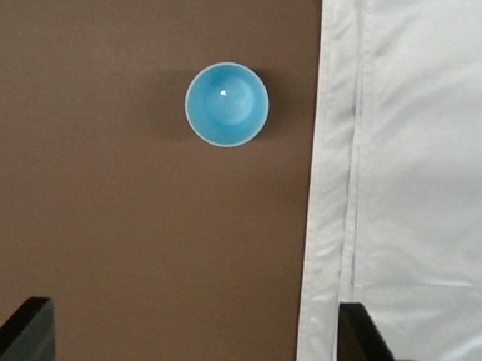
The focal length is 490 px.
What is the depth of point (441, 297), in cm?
54.2
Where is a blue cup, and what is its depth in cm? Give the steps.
Location: (227, 95)
Edges: (227, 63), (227, 146)
Size in the image = 146 - 63 = 83 px
True size ≈ 8.4 cm
Depth = focal length * true size / size in the image = 490 * 8.4 / 83 = 49.6 cm
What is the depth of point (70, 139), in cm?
53.7
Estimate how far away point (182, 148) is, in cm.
53.3
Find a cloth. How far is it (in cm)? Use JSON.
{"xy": [466, 186], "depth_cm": 52.5}
